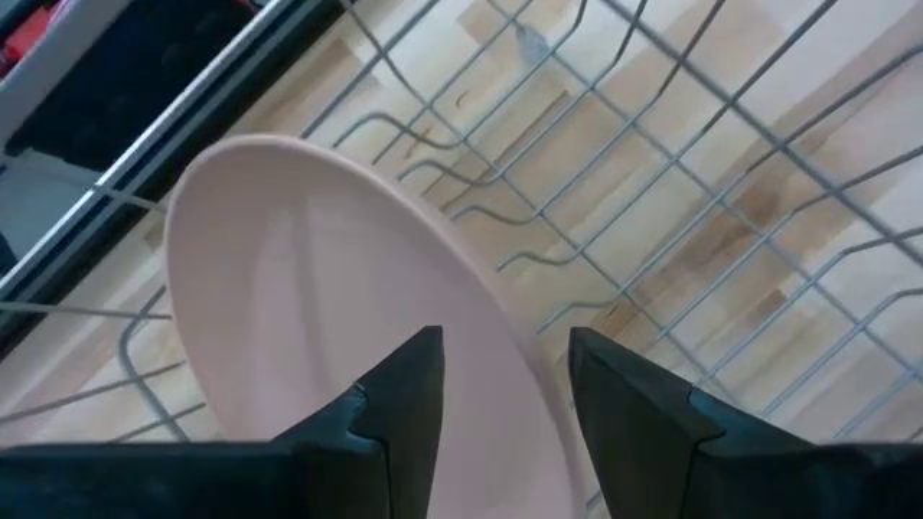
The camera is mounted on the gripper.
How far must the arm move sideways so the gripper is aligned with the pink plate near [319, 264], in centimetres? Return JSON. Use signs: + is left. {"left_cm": 6.7}
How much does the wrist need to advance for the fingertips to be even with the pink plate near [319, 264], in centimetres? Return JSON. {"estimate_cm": 7.4}
